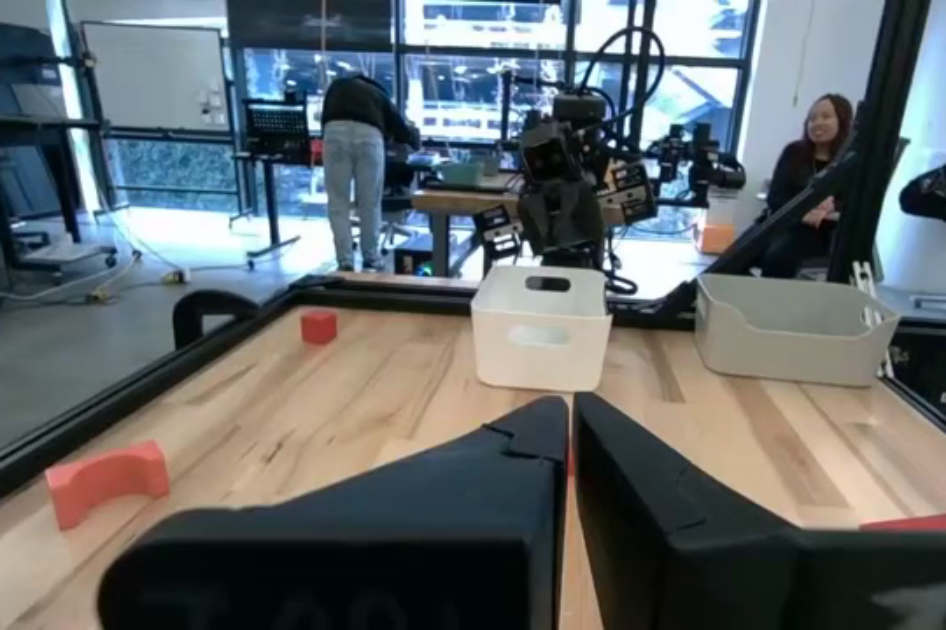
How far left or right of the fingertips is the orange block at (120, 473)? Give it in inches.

10.9 inches left, roughly.

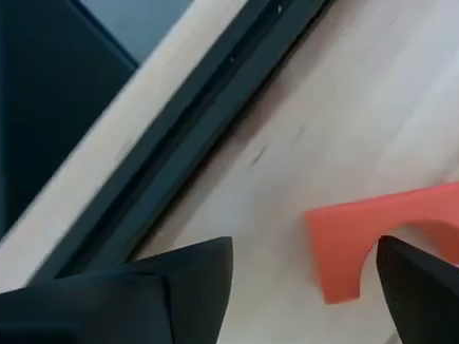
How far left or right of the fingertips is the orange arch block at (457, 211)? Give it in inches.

1.7 inches right, roughly.

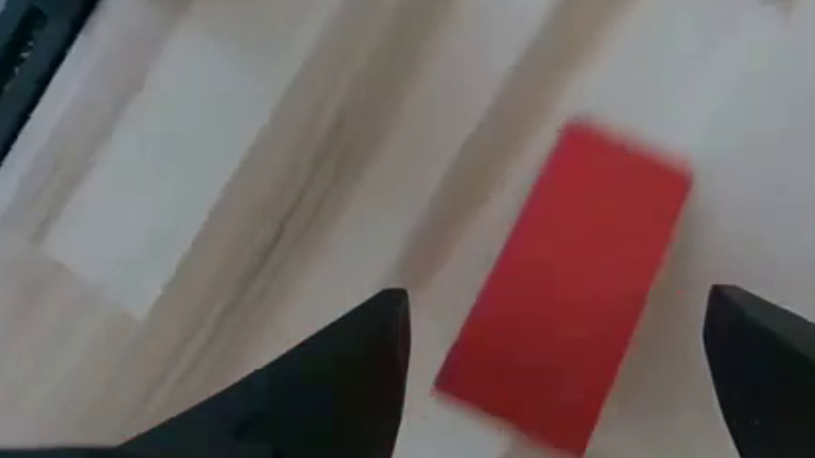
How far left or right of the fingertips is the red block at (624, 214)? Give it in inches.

0.5 inches right, roughly.

